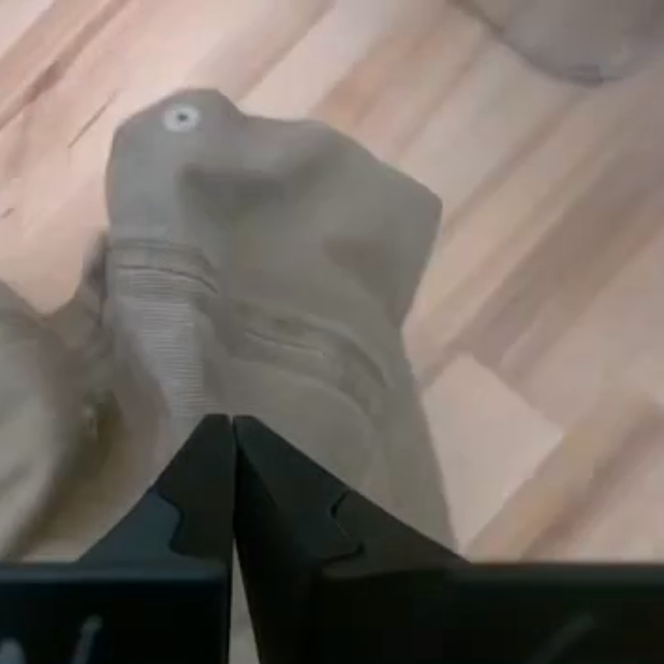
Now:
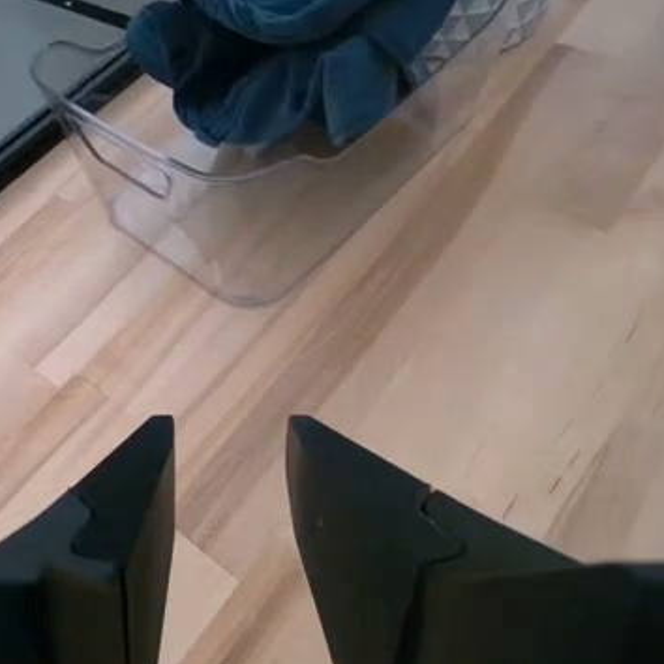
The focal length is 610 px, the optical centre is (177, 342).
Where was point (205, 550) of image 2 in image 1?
[516, 388]
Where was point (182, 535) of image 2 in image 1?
[482, 366]
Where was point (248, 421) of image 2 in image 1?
[580, 208]
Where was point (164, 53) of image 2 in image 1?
out of view
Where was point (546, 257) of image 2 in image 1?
out of view
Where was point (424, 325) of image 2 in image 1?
out of view
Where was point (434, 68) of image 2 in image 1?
out of view
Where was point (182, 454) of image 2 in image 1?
[479, 251]
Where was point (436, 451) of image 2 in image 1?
out of view
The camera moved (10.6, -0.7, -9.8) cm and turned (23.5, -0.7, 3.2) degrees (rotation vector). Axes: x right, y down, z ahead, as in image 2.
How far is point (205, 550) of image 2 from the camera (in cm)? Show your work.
Match in image 1: (516, 388)
Lens distortion: small
With the camera's turn undone = (516, 388) rotated by (-23.5, 0.7, -3.2) degrees = (577, 642)
Parallax in x = 577 − 205 = 372 px
Pixels from centre = 577 − 177 = 400 px
Depth = (focal length × move right − pixels from centre × move ahead) / parallax = (610 × 10.6 − 400 × (-9.8)) / 372 = (6466 − (-3920)) / 372 = 10386 / 372 = 27.9 cm
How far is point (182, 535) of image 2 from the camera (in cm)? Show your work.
Match in image 1: (482, 366)
Lens distortion: small
With the camera's turn undone = (482, 366) rotated by (-23.5, 0.7, -3.2) degrees = (532, 617)
Parallax in x = 532 − 182 = 350 px
Pixels from centre = 532 − 177 = 355 px
Depth = (focal length × move right − pixels from centre × move ahead) / parallax = (610 × 10.6 − 355 × (-9.8)) / 350 = (6466 − (-3479)) / 350 = 9945 / 350 = 28.4 cm
